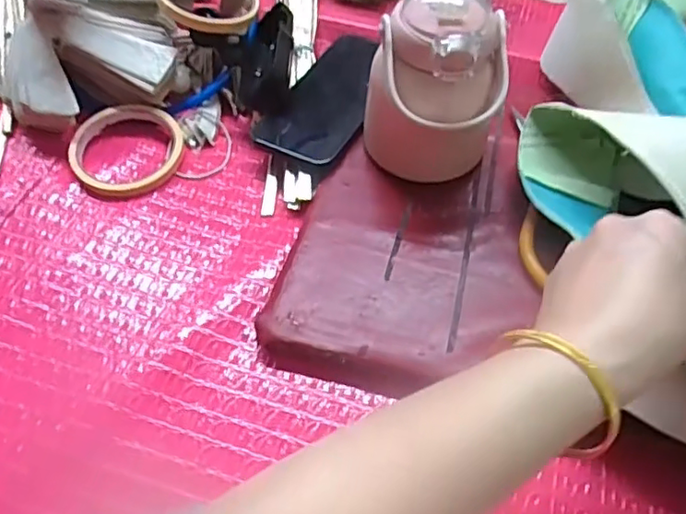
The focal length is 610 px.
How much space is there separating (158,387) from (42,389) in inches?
2.84

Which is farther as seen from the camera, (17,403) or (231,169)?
(231,169)

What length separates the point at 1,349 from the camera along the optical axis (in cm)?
39.5

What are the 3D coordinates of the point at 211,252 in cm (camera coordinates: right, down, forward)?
(-9.7, -0.3, 45.4)

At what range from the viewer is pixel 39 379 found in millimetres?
388

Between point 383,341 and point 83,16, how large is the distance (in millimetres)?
358

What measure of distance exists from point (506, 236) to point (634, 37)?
0.195 metres

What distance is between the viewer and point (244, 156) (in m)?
0.521

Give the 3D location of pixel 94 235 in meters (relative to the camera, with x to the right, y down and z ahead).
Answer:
(-0.187, -0.016, 0.461)

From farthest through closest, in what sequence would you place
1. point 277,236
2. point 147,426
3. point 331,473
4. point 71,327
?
point 277,236 → point 71,327 → point 147,426 → point 331,473

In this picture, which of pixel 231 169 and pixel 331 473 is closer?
pixel 331 473

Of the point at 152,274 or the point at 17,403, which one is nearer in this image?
the point at 17,403

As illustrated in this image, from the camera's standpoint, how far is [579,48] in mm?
517

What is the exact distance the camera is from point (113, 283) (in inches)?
17.09

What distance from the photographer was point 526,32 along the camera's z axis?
591 mm

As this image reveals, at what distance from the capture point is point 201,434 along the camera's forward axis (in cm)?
36.7

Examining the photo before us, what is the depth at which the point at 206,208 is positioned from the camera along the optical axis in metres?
0.484

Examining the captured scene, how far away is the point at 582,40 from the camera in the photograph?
0.515m

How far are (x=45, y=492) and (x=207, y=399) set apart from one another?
0.101 m

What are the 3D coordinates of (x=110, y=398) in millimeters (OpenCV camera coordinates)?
(-142, 87, 375)

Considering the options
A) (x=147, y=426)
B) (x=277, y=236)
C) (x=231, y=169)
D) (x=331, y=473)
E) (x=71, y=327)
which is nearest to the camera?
(x=331, y=473)

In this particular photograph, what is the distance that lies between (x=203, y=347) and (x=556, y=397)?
253 millimetres

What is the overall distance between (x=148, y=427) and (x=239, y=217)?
17.6 cm
